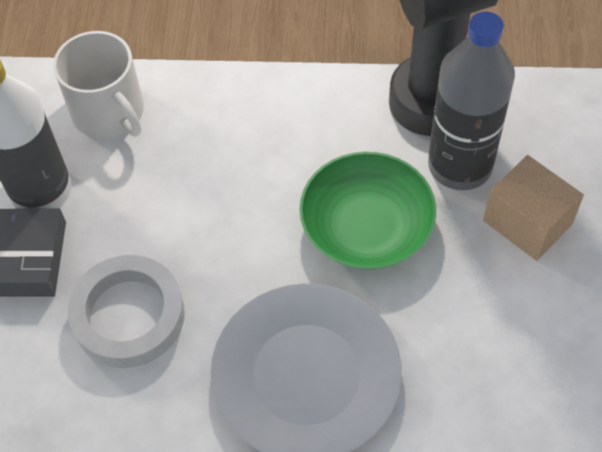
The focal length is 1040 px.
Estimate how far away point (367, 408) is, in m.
0.95
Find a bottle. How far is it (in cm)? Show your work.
Location: (471, 106)
Edges: (437, 92), (507, 108)
Size in pixels = √((507 − 437)² + (108 − 92)²) = 72 px
Real size ≈ 6.8 cm
Depth = focal length × real size / size in pixels = 1040 × 6.8 / 72 = 98.2 cm
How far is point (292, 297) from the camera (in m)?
1.01
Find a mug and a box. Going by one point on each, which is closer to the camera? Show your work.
Mug: at (98, 71), depth ≈ 115.0 cm
Box: at (532, 207), depth ≈ 100.1 cm
Comparison: 100.1 < 115.0
Closer to the camera: box
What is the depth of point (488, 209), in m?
1.04
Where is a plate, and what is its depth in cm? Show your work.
Location: (305, 371)
Edges: (211, 367), (401, 367)
Size in pixels = 401 − 211 = 190 px
Real size ≈ 17.8 cm
Depth = focal length × real size / size in pixels = 1040 × 17.8 / 190 = 97.4 cm
